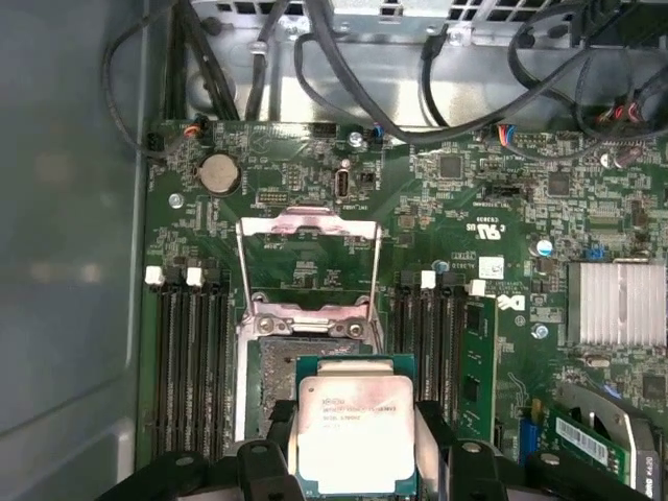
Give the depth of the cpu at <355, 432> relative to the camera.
15.2 cm
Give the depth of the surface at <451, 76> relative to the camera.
23.6 cm
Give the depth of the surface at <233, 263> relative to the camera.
22.0 cm
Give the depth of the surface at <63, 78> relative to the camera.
15.4 cm
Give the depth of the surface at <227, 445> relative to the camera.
21.6 cm
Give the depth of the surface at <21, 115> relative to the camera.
13.3 cm
